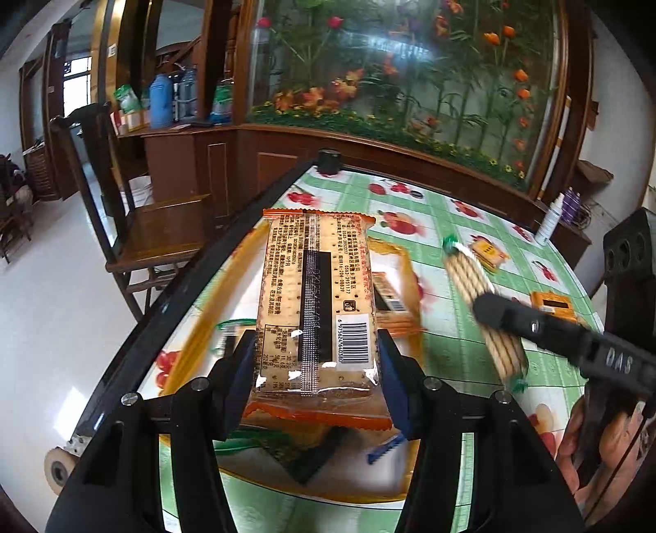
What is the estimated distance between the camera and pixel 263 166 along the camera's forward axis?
1327 mm

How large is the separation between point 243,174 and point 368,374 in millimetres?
1487

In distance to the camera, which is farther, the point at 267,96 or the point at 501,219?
the point at 267,96

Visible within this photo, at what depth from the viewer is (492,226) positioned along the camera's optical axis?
53.2cm

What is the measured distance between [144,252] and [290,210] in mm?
770

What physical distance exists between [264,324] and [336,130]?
130.8 cm

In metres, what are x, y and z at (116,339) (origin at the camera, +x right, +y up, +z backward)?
(-0.962, -0.342, -0.906)

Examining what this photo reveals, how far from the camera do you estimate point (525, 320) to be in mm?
95

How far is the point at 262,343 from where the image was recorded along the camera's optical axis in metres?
0.10

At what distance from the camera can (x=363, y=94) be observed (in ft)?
3.42

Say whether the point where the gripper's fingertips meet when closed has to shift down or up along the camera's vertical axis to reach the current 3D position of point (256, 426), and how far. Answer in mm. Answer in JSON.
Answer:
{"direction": "down", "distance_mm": 69}

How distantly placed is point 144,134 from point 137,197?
1.490 feet

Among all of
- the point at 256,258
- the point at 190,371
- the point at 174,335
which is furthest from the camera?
the point at 256,258

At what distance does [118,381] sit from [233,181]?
143.1cm

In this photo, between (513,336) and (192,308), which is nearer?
(513,336)

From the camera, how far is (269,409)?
0.10m

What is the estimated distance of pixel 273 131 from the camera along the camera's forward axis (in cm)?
118.8

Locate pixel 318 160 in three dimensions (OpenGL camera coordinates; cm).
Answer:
(0.9, 27.5, -60.4)

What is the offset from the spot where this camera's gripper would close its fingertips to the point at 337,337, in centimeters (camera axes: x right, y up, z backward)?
(1.0, 0.5, 2.5)

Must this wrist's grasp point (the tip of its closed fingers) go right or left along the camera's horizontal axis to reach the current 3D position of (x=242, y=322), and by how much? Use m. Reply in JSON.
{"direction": "left", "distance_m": 0.060}

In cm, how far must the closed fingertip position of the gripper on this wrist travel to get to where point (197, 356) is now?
11.3

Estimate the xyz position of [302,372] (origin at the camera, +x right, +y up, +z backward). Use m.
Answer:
(-0.005, -0.042, -0.097)

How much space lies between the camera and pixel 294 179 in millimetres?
529

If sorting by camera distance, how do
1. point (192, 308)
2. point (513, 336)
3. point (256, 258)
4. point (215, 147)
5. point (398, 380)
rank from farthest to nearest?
point (215, 147) > point (256, 258) > point (192, 308) > point (513, 336) > point (398, 380)

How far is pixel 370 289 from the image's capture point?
120mm

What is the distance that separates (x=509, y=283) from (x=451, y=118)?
113.6cm

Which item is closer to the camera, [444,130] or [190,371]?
[190,371]
